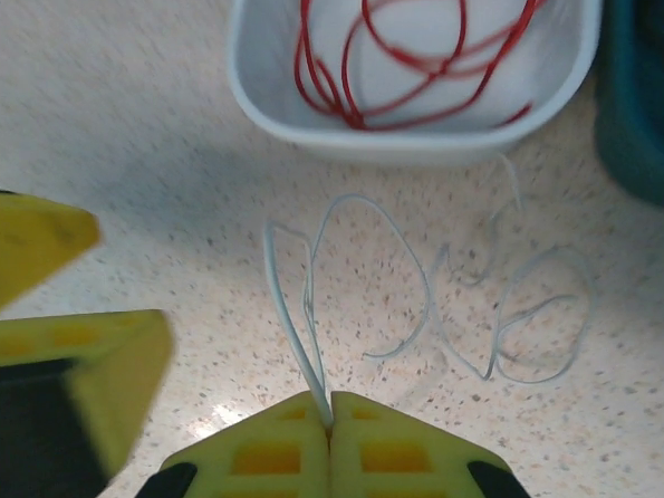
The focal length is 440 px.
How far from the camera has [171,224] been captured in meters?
0.280

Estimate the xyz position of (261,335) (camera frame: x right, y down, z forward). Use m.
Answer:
(-0.041, 0.051, 0.255)

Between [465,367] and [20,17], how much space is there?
0.416 m

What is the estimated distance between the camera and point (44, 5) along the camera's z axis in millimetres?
337

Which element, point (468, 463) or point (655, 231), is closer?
point (468, 463)

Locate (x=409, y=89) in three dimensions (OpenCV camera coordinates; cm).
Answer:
(4.5, -9.2, 25.4)

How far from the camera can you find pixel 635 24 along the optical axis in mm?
230

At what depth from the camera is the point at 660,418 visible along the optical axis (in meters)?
0.205

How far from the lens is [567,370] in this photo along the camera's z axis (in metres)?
0.217

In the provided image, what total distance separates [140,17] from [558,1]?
0.273 meters

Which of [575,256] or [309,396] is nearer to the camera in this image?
[309,396]

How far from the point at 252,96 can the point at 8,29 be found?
0.272 metres

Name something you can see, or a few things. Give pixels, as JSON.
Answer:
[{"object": "white bin", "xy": [300, 121]}, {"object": "whitish-grey cable", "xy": [427, 293]}, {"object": "red cable", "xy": [413, 48]}]

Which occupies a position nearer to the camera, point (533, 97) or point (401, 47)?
point (533, 97)

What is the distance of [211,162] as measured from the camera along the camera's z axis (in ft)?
0.920

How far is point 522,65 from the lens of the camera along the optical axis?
0.785 ft

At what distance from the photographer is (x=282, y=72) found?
259 mm

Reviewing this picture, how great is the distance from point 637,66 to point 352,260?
179 millimetres
